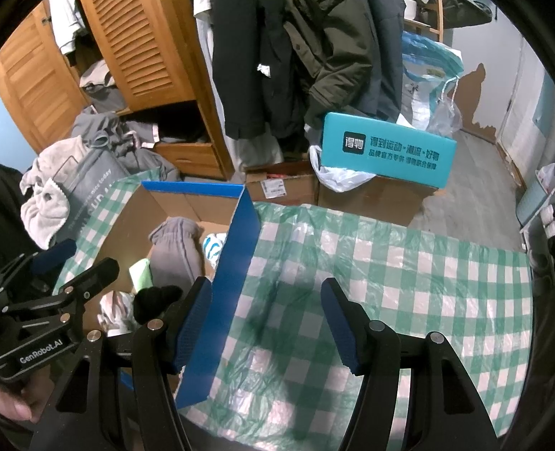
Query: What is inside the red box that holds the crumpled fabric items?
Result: The box isn't red but blue on the outside with a brown inside, and it holds crumpled fabric items in grey, white and black.
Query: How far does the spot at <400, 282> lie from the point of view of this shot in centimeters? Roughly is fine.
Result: 31
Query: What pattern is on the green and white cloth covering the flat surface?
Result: A checked plaid pattern
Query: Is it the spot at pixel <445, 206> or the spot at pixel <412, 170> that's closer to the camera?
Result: spot at pixel <412, 170>
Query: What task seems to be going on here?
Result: The grippers seem to be sorting or handling crumpled fabric items in an open box.
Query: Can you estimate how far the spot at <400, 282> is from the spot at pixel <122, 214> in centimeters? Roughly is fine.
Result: 49
